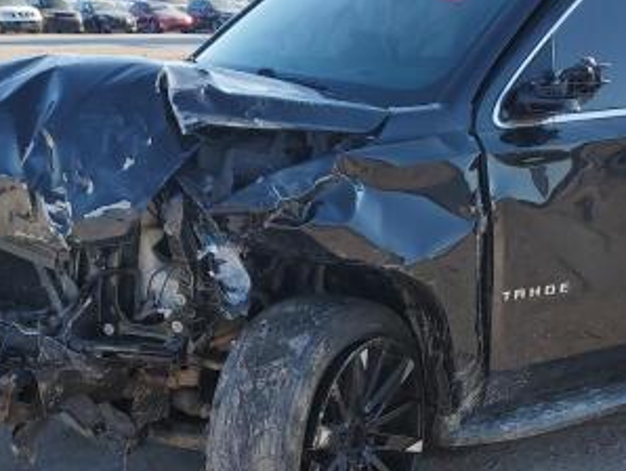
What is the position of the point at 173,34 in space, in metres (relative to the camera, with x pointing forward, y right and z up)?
(48.94, -5.80, 8.39)

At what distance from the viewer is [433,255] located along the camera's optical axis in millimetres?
3469

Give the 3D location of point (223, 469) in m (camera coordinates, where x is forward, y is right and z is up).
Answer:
(3.38, -0.27, -0.70)

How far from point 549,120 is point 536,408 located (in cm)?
99

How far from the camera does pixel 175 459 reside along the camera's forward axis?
4.45 metres

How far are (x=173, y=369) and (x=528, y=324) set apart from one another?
3.93 feet

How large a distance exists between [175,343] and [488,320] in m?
1.04

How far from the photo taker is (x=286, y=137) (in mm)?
3417

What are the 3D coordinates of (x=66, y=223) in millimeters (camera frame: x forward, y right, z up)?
(3285, -693, 30)

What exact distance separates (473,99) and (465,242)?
19.2 inches

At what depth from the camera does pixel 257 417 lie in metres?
3.33

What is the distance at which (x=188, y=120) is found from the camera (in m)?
3.27

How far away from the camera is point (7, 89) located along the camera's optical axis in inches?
142

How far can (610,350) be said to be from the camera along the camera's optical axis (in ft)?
13.4

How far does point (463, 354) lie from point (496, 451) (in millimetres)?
998

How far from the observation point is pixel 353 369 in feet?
11.5

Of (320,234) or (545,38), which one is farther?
(545,38)

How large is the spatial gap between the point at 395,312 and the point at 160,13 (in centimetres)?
4866

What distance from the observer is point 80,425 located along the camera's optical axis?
11.6 ft
